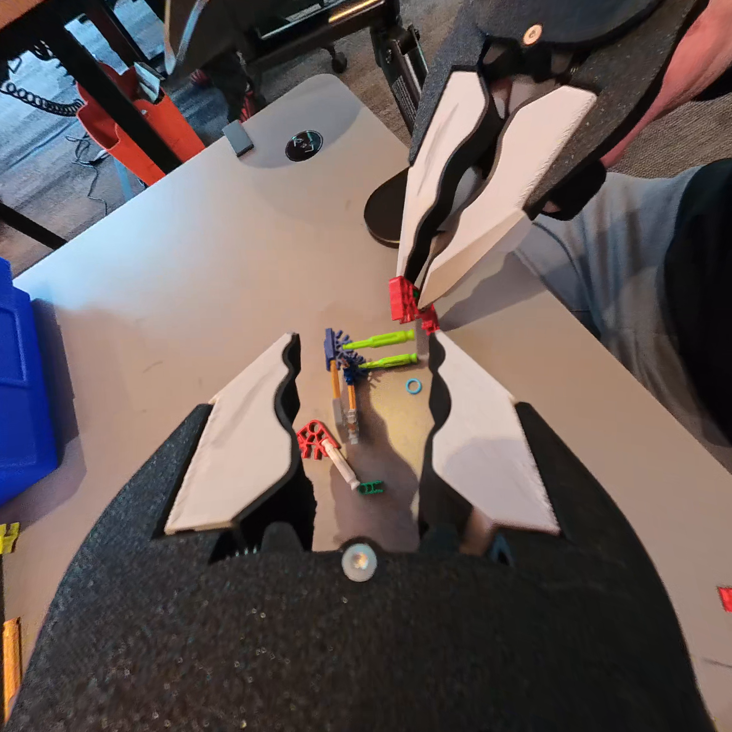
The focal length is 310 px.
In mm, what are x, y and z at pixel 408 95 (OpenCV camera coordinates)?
(32, -205, 233)

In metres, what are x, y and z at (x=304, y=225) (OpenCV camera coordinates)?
(-0.050, -0.112, 0.245)

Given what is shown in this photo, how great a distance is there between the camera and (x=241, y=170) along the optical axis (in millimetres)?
281

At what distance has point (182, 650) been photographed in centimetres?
4.2

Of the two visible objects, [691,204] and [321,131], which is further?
[691,204]

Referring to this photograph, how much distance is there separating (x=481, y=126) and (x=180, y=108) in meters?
2.17

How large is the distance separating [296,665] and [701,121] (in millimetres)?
1604

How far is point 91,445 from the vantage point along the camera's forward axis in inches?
9.06

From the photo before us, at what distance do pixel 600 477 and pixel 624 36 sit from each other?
6.96 inches

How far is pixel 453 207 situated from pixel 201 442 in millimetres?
168

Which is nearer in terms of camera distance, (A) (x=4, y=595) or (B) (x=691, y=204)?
(A) (x=4, y=595)

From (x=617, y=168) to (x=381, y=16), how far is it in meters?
1.16

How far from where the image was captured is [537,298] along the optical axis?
187 millimetres

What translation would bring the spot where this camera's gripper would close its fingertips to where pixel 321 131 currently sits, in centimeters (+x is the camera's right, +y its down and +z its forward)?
(-3.9, -19.2, 12.0)

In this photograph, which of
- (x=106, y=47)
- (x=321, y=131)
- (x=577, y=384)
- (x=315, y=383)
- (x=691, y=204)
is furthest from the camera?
(x=106, y=47)

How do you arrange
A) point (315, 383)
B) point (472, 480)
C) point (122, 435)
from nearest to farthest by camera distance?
point (472, 480) < point (315, 383) < point (122, 435)

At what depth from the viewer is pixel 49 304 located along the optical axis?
287 millimetres

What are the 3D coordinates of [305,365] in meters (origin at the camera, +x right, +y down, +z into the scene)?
(-0.041, -0.001, 0.209)

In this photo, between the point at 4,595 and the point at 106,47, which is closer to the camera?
the point at 4,595

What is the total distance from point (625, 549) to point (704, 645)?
0.473 feet

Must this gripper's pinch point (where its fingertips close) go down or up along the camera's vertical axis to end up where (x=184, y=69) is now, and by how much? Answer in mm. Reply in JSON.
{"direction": "up", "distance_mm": 189}

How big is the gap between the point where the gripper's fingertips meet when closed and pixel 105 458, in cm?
21.9

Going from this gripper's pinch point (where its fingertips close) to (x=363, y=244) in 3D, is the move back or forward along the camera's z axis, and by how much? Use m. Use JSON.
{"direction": "forward", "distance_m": 0.076}

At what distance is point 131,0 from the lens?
2013mm

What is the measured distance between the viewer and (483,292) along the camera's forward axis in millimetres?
196

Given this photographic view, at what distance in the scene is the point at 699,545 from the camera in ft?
0.45

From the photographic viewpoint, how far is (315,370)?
0.677ft
